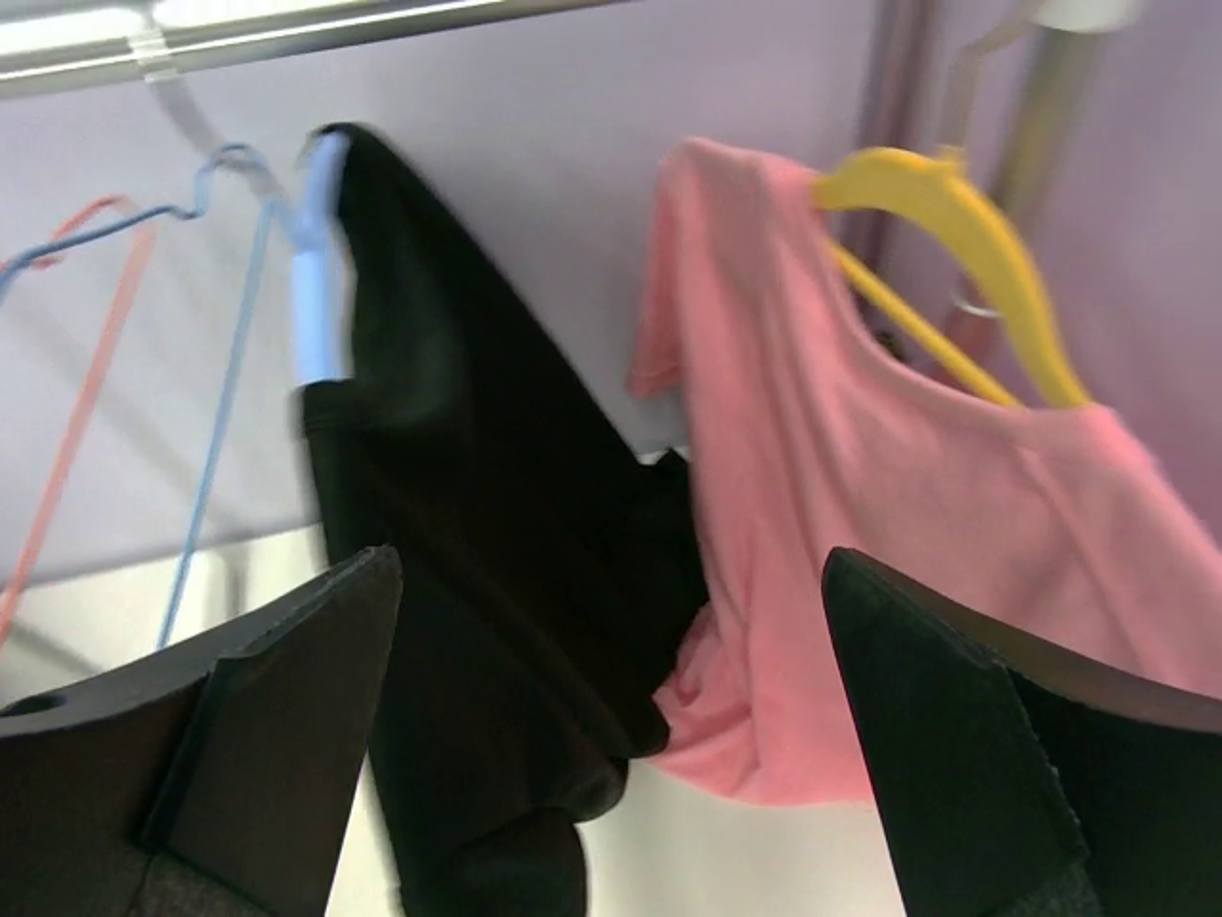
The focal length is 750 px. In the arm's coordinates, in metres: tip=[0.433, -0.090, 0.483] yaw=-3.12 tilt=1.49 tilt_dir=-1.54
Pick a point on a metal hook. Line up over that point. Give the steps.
Metal hook: at (965, 71)
Where the gripper would land: (701, 876)
Error right in the image ≈ 0.178 m
Error up in the image ≈ 0.329 m
Image right, in the arm's axes = (cos(yaw), sin(yaw)) = (cos(-3.12), sin(-3.12)) = (-1.000, -0.022)
Image up, in the arm's axes = (-sin(yaw), cos(yaw)) = (0.022, -1.000)
Move = error right · image right + error up · image up = 0.178 · (-1.000, -0.022) + 0.329 · (0.022, -1.000) = (-0.171, -0.333) m
Goal = tip + move = (0.433, -0.090) + (-0.171, -0.333) = (0.262, -0.423) m
Distance to move = √((-0.171)² + (-0.333)²) = 0.374 m
Already lined up (within 0.02 m)? 0.374 ≥ 0.02, so no
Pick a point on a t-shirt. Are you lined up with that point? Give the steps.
T-shirt: at (1037, 516)
Where the gripper would land: (701, 876)
Error right in the image ≈ 0.131 m
Error up in the image ≈ 0.060 m
Image right, in the arm's axes = (cos(yaw), sin(yaw)) = (cos(-3.12), sin(-3.12)) = (-1.000, -0.022)
Image up, in the arm's axes = (-sin(yaw), cos(yaw)) = (0.022, -1.000)
Move = error right · image right + error up · image up = 0.131 · (-1.000, -0.022) + 0.060 · (0.022, -1.000) = (-0.130, -0.063) m
Goal = tip + move = (0.433, -0.090) + (-0.130, -0.063) = (0.303, -0.153) m
Distance to move = √((-0.130)² + (-0.063)²) = 0.144 m
Lined up (within 0.02 m)? 0.144 ≥ 0.02, so no
